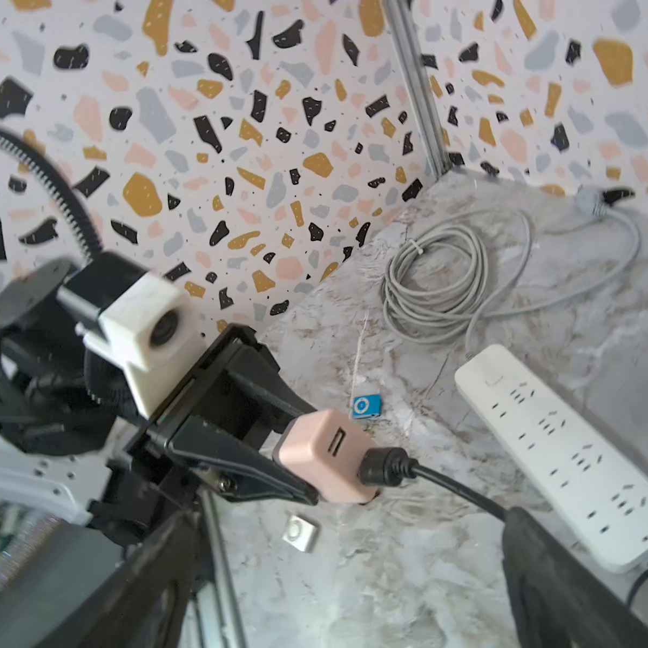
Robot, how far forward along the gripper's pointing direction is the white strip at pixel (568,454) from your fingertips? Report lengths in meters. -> 0.203
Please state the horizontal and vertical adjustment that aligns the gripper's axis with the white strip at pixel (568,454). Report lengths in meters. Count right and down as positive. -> (0.212, 0.179)
